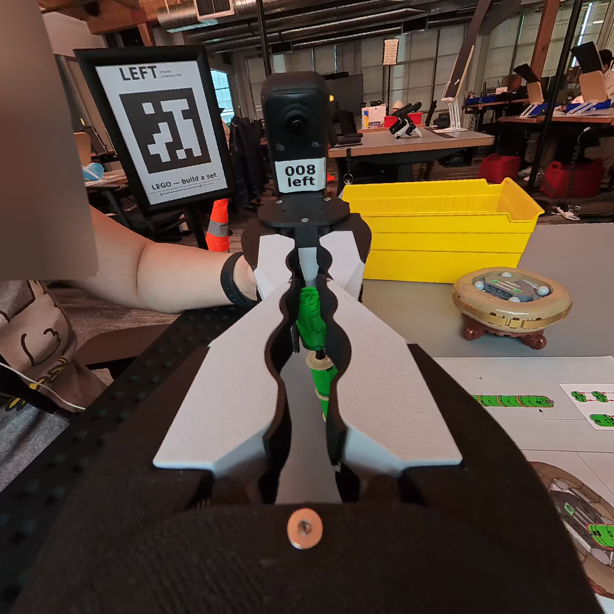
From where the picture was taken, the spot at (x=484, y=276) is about 0.34 m away.
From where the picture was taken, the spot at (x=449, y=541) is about 0.05 m away.
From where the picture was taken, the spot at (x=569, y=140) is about 3.03 m away.
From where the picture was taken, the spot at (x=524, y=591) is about 0.04 m away.
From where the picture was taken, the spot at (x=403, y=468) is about 0.06 m away.
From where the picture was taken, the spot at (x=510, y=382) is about 0.27 m away.
